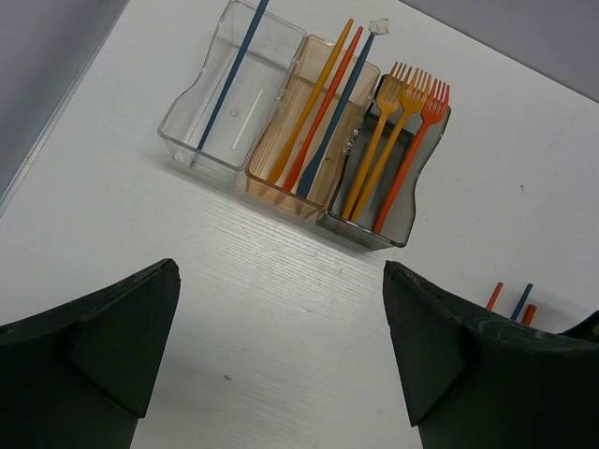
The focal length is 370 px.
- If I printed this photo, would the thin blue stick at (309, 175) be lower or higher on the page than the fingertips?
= higher
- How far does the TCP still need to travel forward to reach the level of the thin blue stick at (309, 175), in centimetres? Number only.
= 19.9
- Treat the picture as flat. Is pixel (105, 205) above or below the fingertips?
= above
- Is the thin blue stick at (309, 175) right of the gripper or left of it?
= right
